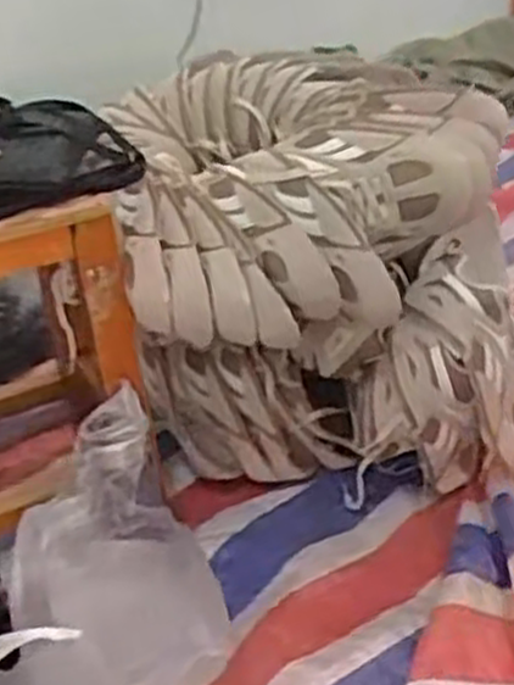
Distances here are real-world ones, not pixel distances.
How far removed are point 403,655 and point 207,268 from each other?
398 millimetres

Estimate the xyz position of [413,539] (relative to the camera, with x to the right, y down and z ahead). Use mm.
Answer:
(170, 212, 1015)

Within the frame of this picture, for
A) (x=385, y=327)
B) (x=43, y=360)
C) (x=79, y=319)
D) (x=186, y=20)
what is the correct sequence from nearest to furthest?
1. (x=385, y=327)
2. (x=79, y=319)
3. (x=43, y=360)
4. (x=186, y=20)

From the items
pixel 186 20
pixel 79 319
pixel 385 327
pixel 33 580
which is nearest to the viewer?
pixel 33 580

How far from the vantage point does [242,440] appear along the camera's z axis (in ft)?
3.549

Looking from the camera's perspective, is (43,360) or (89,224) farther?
(43,360)

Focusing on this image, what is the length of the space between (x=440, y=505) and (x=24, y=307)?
2.148ft

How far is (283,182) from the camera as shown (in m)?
0.881

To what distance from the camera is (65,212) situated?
0.857 m

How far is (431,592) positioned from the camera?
92.5 centimetres

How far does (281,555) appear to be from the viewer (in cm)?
100.5

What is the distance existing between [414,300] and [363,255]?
0.420 feet

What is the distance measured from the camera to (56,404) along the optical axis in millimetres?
1201

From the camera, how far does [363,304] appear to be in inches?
35.04

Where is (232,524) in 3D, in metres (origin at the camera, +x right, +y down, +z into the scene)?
(-0.026, 0.199, 1.046)

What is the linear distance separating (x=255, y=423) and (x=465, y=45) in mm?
1715

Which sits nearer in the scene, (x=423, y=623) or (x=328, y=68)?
(x=423, y=623)

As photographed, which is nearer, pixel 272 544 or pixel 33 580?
pixel 33 580

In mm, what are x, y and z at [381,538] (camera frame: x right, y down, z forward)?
(136, 210, 1015)

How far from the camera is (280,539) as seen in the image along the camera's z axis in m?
1.027

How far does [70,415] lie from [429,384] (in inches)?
20.27

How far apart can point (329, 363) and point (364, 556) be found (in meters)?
0.206

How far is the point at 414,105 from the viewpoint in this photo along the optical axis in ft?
3.216
